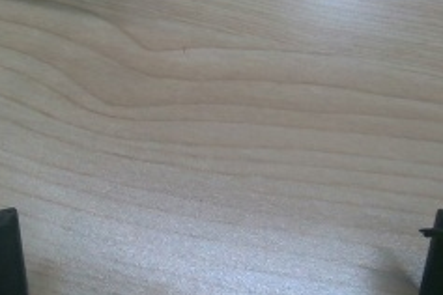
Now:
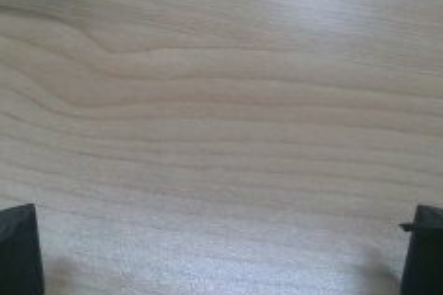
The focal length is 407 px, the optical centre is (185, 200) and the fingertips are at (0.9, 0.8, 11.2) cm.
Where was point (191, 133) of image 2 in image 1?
[230, 138]
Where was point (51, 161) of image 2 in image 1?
[84, 162]
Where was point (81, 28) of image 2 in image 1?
[116, 24]
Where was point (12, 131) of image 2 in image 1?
[44, 129]
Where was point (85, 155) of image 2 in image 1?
[119, 157]
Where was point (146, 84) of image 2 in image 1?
[183, 85]
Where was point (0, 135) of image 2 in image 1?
[32, 132]
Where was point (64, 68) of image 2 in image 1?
[98, 64]
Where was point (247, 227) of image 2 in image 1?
[287, 240]
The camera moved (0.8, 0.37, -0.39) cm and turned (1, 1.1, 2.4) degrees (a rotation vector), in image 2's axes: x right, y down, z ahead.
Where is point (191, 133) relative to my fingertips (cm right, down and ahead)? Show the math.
Match in image 1: (230, 138)
Lens distortion: small
With the camera's turn undone = (230, 138) rotated by (-1, -1.1, -2.4) degrees = (220, 144)
Disparity in x = 220 - 191 = 29 px
Pixels from centre = 220 - 185 = 35 px
Depth = (focal length * move right - pixels from centre * move ahead) / disparity = (407 * 0.8 - 35 * (-0.39)) / 29 = (325.6 - (-13.65)) / 29 = 339.25 / 29 = 11.7 cm
Right of the camera = (x - centre x) * depth / focal length = (191 - 185) * 11.7 / 407 = 0.2 cm
Down from the camera = (y - centre y) * depth / focal length = (133 - 200) * 11.7 / 407 = -1.9 cm
Offset = (right, down, depth) - fingertips = (0.2, -1.9, 11.7) - (0.9, 0.8, 11.2) = (-0.7, -2.7, 0.5) cm
Between the fingers? no
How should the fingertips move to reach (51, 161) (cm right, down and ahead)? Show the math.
Match in image 1: (84, 162)
Lens distortion: small
With the camera's turn undone = (84, 162) rotated by (-1, -1.1, -2.4) degrees = (74, 173)
Disparity in x = 74 - 51 = 23 px
Pixels from centre = 74 - 185 = -111 px
Depth = (focal length * move right - pixels from centre * move ahead) / disparity = (407 * 0.8 - (-111) * (-0.39)) / 23 = (325.6 - 43.29) / 23 = 282.31 / 23 = 12.3 cm
Right of the camera = (x - centre x) * depth / focal length = (51 - 185) * 12.3 / 407 = -4.0 cm
Down from the camera = (y - centre y) * depth / focal length = (161 - 200) * 12.3 / 407 = -1.2 cm
Offset = (right, down, depth) - fingertips = (-4.0, -1.2, 12.3) - (0.9, 0.8, 11.2) = (-4.9, -2.0, 1.1) cm
Between the fingers? no
